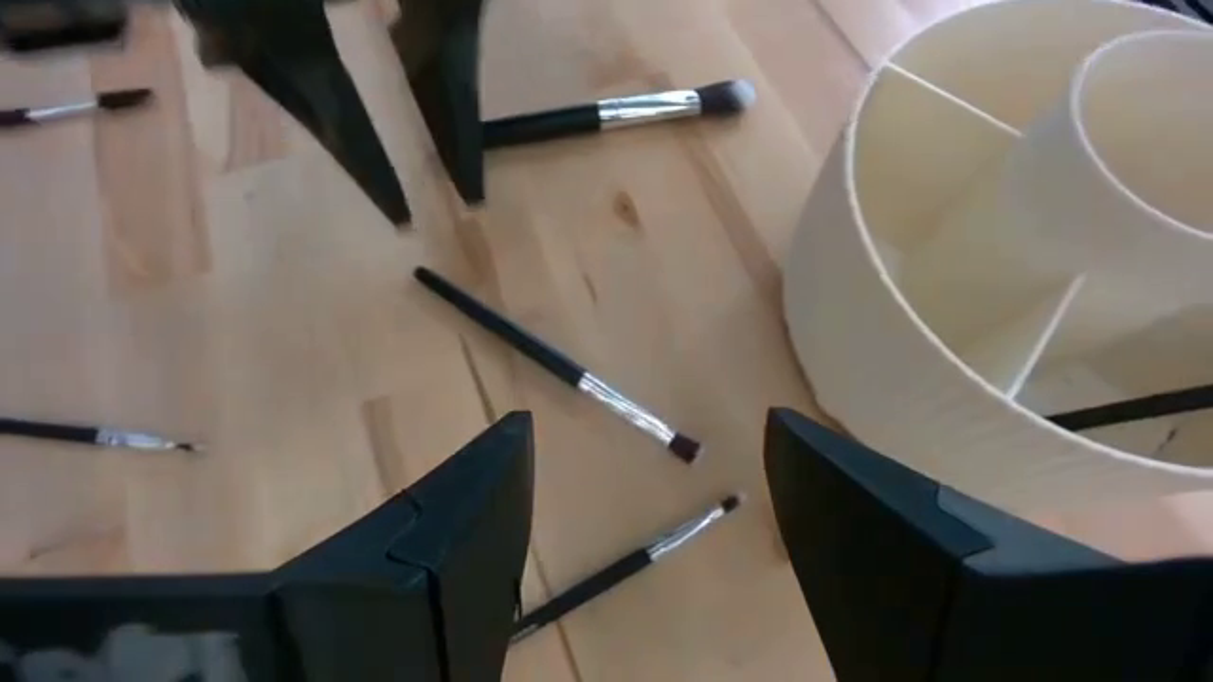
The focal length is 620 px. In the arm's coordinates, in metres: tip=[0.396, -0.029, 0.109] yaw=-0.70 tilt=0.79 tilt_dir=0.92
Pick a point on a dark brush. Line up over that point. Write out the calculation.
Dark brush: pixel (1138, 406)
Spot straight below the gripper: (650, 527)
Error right in the image ≈ 0.136 m
Error up in the image ≈ 0.025 m
Image right, in the arm's axes = (cos(yaw), sin(yaw)) = (cos(-0.70), sin(-0.70)) = (0.765, -0.644)
Image up, in the arm's axes = (-sin(yaw), cos(yaw)) = (0.644, 0.765)
Move = error right * image right + error up * image up = 0.136 * (0.765, -0.644) + 0.025 * (0.644, 0.765) = (0.120, -0.068) m
Target = tip + move = (0.396, -0.029) + (0.120, -0.068) = (0.516, -0.097) m
Length of the move = sqrt(0.120^2 + (-0.068)^2) = 0.138 m
Lined up to begin with (within 0.02 m)? 0.138 >= 0.02, so no
